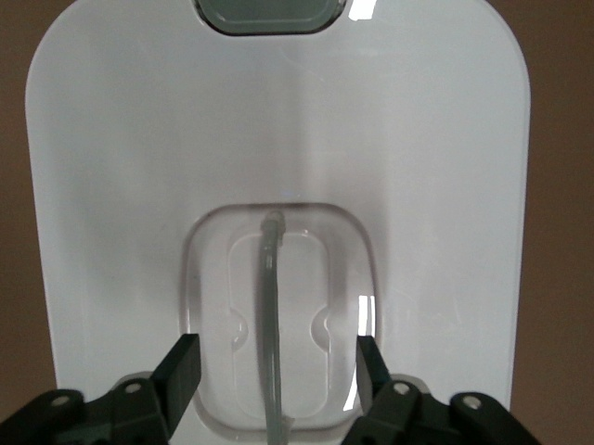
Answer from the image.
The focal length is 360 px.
Please report the distance between the lens and point (x=440, y=180).
About 16.4cm.
What's the camera's distance to the thin grey handle strap at (x=269, y=307)?
About 17.4cm.
Range to point (x=336, y=163)?
About 16.3cm.
If I'm looking through this camera, how far away is point (x=248, y=70)?
About 15.6cm.
Q: distance between point (x=282, y=163) and the thin grey handle strap at (x=269, y=307)?
About 6.9cm.
Quick one: depth of point (x=309, y=225)?
About 16.8cm.
depth of point (x=425, y=354)
About 17.7cm.
How far away from the viewer does point (x=426, y=377) sit?
About 17.9cm.
